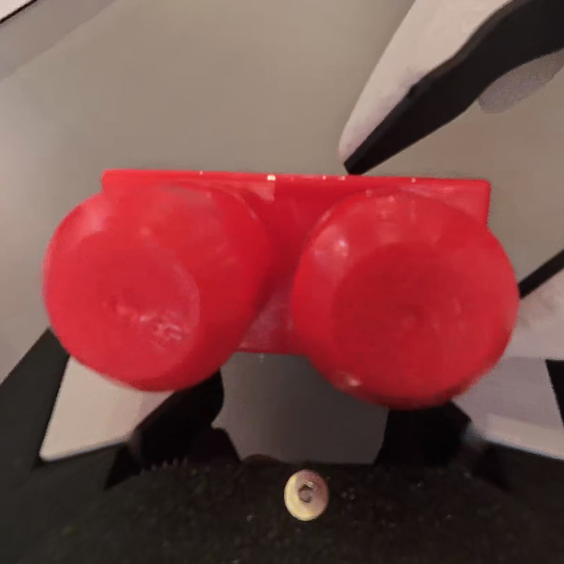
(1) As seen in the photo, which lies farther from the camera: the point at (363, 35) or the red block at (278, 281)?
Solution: point at (363, 35)
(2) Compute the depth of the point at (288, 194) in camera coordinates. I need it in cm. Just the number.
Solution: 5.7
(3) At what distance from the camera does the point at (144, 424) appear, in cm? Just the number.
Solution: 6.7
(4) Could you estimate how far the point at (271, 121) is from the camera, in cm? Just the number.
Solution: 22.7
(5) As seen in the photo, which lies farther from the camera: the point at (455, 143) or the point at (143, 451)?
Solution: point at (455, 143)
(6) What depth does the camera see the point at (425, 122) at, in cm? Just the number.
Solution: 5.9
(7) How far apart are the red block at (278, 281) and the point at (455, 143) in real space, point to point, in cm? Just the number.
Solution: 18.2
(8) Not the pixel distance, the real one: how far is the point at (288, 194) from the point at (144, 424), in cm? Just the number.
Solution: 4.5
